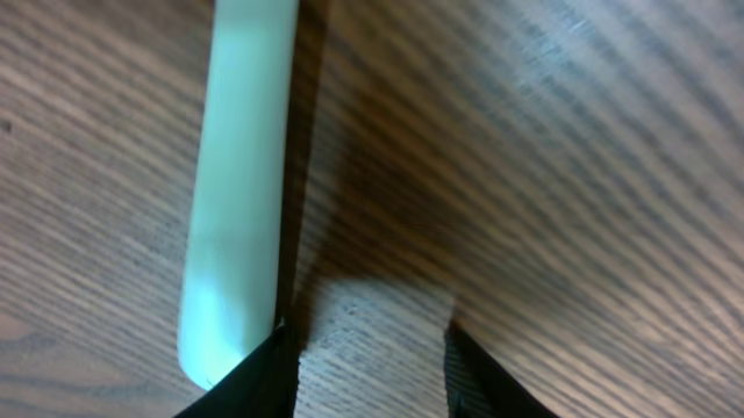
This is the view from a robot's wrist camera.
Prompt: how far is the hand from the pale utensil at (238, 174) at the finger tips
[cm] No need to be exact. Leave out the unit.
Response: 5

